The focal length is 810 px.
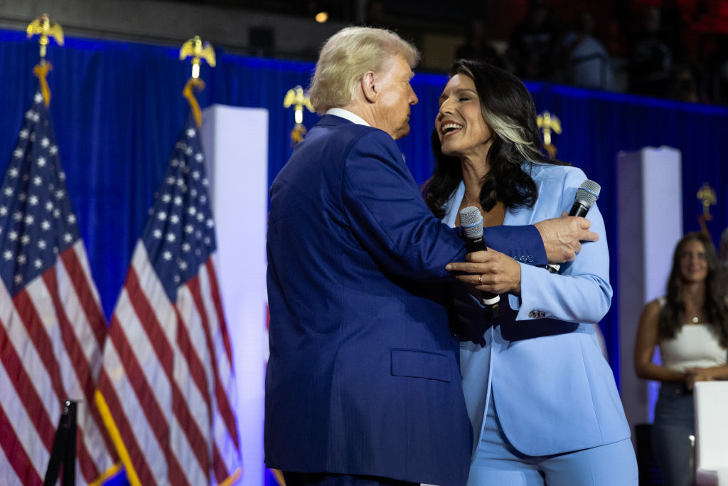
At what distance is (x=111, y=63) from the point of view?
243 inches

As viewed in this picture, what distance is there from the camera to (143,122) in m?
6.23

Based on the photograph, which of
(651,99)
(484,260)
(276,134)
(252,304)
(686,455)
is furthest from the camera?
(651,99)

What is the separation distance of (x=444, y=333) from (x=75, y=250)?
3.72 meters

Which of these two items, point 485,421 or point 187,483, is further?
point 187,483

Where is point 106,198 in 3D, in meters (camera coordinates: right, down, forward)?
(-1.93, -0.34, 6.08)

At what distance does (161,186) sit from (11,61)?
1.73 meters

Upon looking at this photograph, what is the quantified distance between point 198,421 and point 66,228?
4.64 feet

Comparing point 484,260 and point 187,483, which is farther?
point 187,483

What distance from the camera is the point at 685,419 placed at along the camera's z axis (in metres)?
4.17

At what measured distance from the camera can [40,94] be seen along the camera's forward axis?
4.88 m

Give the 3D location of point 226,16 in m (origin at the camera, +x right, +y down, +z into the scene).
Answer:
(-1.52, -2.51, 8.98)

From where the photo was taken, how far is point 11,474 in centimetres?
445

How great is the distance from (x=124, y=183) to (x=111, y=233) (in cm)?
39

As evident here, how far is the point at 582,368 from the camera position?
1.82 meters

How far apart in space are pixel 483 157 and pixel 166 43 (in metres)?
5.26

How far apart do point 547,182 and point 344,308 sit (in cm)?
65

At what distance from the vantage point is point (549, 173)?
2.00 meters

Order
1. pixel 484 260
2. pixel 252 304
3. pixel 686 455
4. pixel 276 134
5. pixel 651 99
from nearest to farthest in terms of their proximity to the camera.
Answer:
pixel 484 260, pixel 686 455, pixel 252 304, pixel 276 134, pixel 651 99

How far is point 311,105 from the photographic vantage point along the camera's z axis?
2045mm

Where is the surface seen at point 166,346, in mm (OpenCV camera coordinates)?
(-1185, 621, 4855)

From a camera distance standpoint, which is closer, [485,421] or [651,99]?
[485,421]

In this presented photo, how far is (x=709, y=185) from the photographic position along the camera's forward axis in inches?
343
